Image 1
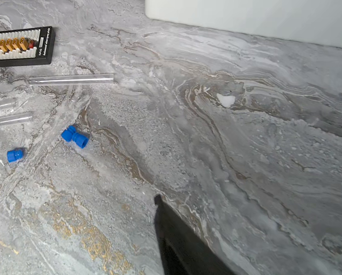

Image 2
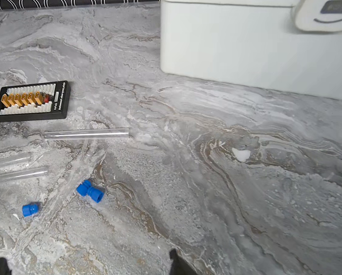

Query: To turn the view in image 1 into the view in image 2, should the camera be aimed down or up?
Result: up
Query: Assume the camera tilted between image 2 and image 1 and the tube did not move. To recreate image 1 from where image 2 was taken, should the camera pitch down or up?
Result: down
